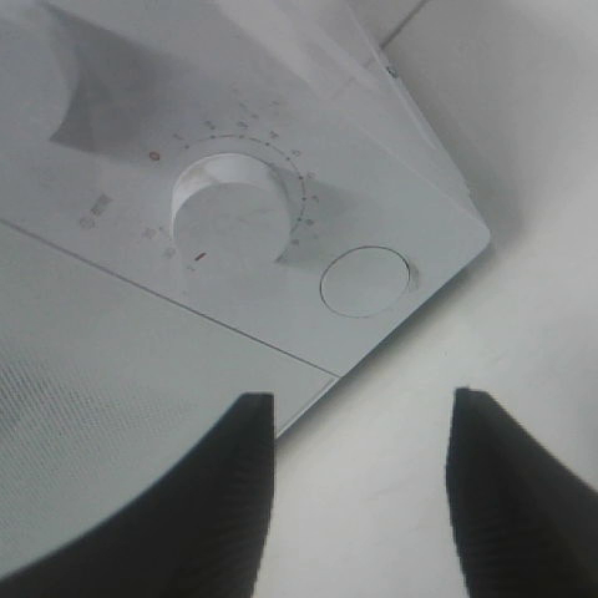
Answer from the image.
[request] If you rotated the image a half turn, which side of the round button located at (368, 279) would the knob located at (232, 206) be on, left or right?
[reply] Right
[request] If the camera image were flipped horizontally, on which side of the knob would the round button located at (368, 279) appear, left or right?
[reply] Left
